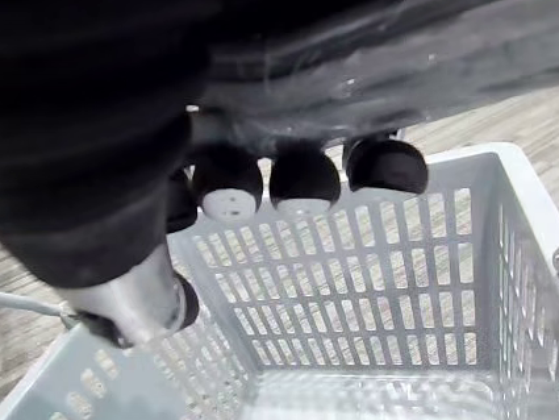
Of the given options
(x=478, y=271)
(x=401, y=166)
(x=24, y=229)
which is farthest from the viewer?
(x=478, y=271)

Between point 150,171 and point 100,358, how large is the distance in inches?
8.98

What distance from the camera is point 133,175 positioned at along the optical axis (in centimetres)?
6.1

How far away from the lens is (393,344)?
14.03 inches

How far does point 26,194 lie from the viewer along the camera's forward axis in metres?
0.056

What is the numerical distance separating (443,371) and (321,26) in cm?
35.5

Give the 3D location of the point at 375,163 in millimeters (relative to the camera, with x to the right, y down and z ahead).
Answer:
(25, -12, 112)

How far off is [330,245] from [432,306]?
9.3 centimetres

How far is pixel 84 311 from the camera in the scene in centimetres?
8.3

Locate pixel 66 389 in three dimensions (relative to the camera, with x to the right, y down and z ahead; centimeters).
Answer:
(-12.5, 10.6, 21.8)

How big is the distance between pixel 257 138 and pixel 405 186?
0.043m

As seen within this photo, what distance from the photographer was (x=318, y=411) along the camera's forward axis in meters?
0.359

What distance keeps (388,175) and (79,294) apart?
83 millimetres

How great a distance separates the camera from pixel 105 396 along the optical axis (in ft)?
0.793

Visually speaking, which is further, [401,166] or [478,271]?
[478,271]

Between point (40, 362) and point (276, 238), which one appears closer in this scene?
point (40, 362)

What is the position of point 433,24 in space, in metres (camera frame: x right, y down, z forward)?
(0.026, -0.032, 0.073)

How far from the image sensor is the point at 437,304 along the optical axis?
323 millimetres

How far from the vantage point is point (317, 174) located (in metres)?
0.110

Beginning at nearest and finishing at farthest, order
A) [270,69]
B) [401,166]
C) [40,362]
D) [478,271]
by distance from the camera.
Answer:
1. [270,69]
2. [401,166]
3. [40,362]
4. [478,271]

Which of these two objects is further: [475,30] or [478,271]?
[478,271]

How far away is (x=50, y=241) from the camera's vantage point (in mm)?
61

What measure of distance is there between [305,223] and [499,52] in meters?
0.228
